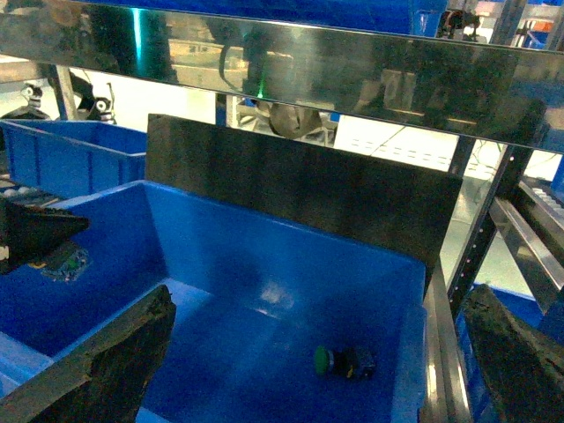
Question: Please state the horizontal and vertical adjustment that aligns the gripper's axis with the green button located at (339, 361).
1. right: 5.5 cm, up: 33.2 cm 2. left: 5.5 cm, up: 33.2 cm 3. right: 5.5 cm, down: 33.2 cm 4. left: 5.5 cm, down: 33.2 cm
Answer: 3

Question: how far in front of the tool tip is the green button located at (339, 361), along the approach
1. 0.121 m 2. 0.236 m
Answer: 2

